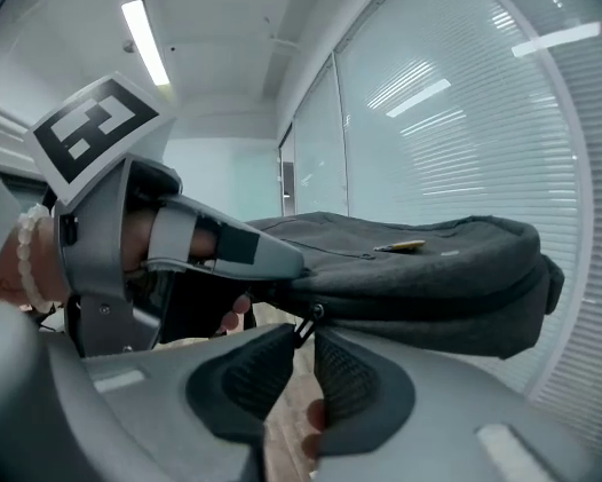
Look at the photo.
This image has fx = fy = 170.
Looking at this photo, what's the depth of the spot at 284,338? Use a full sentence.
=> The image puts the spot at 284,338 at a depth of 9.0 centimeters.
Depth estimate for the spot at 224,156, please. Use a full sentence.
=> The camera is separated from the spot at 224,156 by 269.1 centimeters.
Depth check: is the spot at 372,206 in front of the spot at 308,228 from the camera's point of view?
=> No.
Which lies at the greater depth: the spot at 420,250 or the spot at 278,263? Use a full sentence.
=> Comparing how far the spot at 420,250 and the spot at 278,263 are from the camera, the farther is the spot at 420,250.
If you measured straight from the spot at 284,338 to the spot at 420,250 with a ruler, what would you get? Use a full sentence.
=> From the spot at 284,338 to the spot at 420,250 it is 19.9 centimeters.
How far is it from the spot at 224,156 over to the spot at 322,148? Use a full sentence.
=> The distance separating the spot at 224,156 and the spot at 322,148 is roughly 207.9 centimeters.
